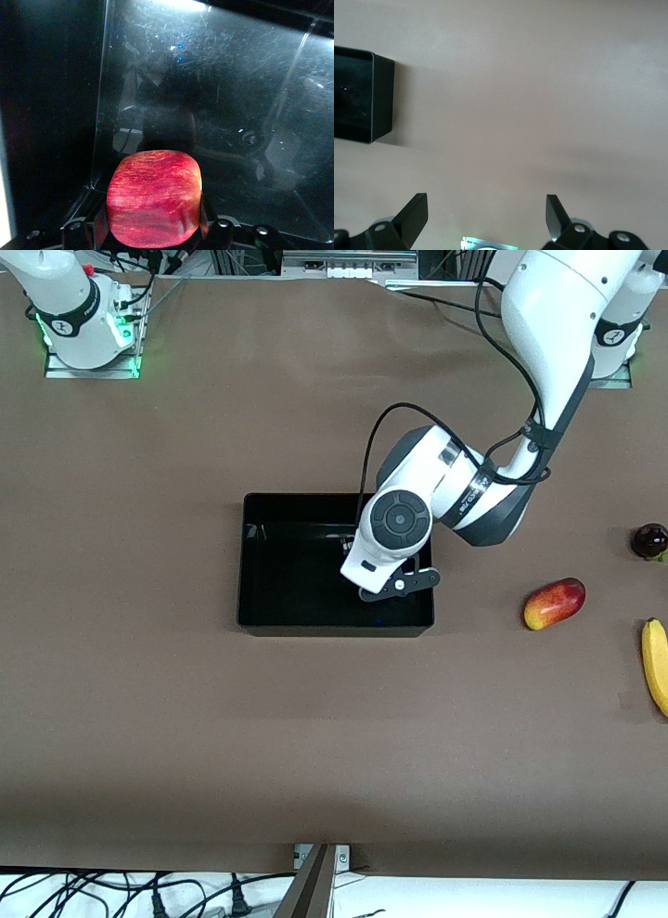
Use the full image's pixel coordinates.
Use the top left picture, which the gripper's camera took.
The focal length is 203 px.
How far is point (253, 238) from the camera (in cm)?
10.0
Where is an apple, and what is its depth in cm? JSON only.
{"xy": [154, 197], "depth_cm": 12.5}
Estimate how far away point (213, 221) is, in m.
0.116
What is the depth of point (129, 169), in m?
0.139
